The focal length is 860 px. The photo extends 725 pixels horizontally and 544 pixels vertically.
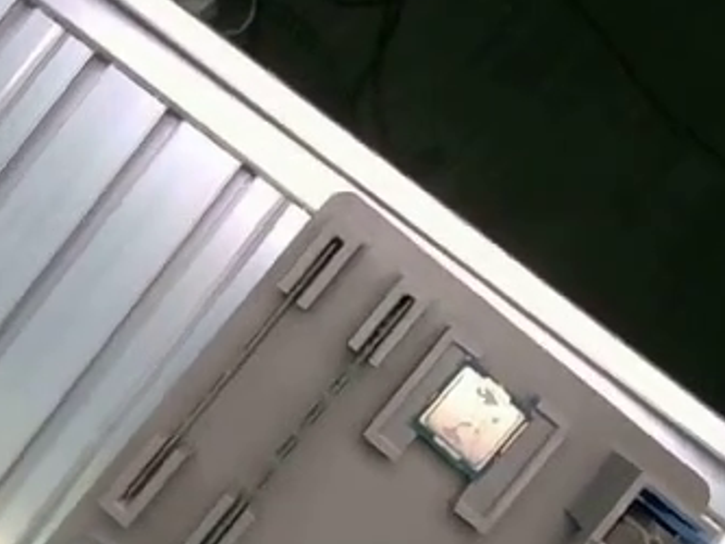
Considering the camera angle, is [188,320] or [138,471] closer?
[138,471]

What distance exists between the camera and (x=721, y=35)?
120.4 cm

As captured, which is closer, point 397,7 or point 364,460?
point 364,460

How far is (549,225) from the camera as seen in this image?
1202 millimetres

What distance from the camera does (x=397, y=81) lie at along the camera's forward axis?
47.73 inches

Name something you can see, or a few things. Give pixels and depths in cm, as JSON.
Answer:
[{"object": "grey tray", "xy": [288, 536], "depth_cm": 36.1}]

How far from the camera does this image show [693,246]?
120.1 cm

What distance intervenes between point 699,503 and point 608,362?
72 millimetres

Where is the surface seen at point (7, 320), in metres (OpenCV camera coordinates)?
(-0.150, 0.021, 0.372)

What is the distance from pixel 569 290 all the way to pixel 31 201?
93.5 centimetres

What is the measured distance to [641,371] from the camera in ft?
1.207

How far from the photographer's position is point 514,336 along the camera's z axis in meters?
0.362

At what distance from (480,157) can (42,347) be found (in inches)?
35.73

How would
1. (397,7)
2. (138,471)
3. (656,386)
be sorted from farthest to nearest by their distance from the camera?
(397,7), (656,386), (138,471)

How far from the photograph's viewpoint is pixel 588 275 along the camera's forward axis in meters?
1.199

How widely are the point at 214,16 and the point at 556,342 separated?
981mm

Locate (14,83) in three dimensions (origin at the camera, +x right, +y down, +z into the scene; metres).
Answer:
(-0.149, -0.081, 0.375)

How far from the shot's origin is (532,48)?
3.968ft
